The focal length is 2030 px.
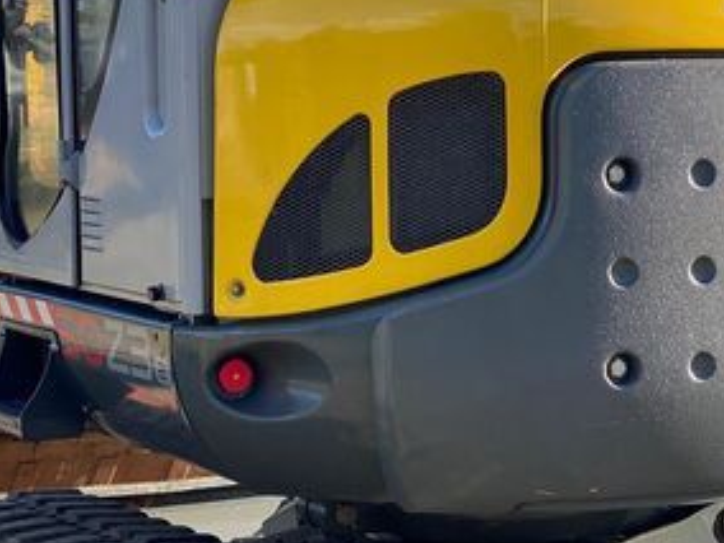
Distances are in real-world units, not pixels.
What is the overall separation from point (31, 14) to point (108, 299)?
896 mm

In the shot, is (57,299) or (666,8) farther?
(57,299)

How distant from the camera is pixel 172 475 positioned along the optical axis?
7009mm

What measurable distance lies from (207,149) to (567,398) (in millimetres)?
949

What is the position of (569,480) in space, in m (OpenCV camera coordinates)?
(0.44, 0.44, 4.23)

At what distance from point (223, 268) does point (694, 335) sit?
1.02 m

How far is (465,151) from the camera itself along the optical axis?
4.17 m

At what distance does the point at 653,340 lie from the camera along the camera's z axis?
13.6ft

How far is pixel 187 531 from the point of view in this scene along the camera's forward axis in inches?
198

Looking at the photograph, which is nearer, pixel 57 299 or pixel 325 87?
pixel 325 87

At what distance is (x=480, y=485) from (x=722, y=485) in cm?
54

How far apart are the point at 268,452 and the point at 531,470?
61cm

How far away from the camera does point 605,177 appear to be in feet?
13.5

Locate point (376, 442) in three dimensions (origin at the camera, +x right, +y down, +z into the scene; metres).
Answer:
(0.03, 0.36, 4.27)

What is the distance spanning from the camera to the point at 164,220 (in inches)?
179

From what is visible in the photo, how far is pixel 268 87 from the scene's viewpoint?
430 cm

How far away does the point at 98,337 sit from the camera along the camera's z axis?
494cm

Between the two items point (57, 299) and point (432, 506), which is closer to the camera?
point (432, 506)

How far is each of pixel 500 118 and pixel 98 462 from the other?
10.5 ft

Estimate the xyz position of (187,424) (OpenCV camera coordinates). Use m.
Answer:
(-0.39, 0.34, 4.54)

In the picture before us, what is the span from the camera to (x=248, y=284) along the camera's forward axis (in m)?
4.37
